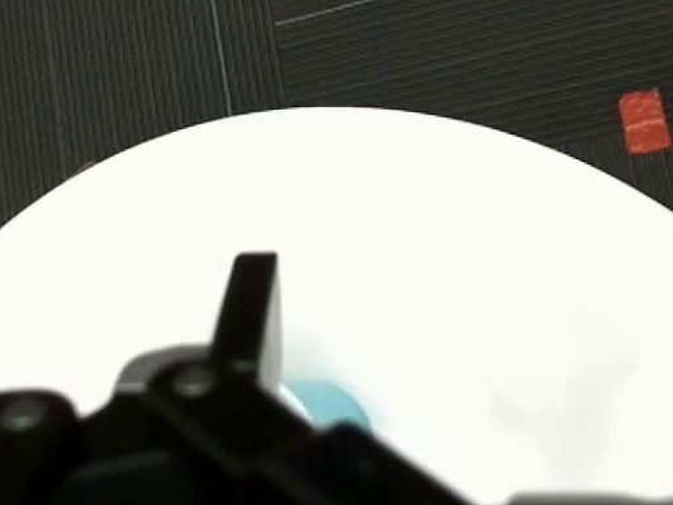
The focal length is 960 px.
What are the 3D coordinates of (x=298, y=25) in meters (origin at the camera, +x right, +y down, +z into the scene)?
(-0.051, -0.300, 1.247)

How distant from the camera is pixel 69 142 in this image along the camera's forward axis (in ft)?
4.394

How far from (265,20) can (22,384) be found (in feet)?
2.725

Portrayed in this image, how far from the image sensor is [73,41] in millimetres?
1345

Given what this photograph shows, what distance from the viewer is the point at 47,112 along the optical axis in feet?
4.432

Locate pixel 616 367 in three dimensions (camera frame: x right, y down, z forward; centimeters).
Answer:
(12.6, 5.1, 43.3)

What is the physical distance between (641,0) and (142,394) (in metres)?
1.123

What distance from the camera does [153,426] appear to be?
11.2cm

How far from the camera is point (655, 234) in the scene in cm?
42.7

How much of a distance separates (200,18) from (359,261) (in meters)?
0.898

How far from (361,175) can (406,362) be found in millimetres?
93

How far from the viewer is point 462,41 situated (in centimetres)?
118.2

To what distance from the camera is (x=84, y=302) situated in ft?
1.698

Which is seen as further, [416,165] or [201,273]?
[201,273]

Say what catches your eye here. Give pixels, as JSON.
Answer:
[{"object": "cup", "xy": [330, 403]}]

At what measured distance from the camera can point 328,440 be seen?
0.321ft

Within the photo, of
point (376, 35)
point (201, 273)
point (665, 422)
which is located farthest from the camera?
point (376, 35)

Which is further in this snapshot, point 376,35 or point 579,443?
point 376,35
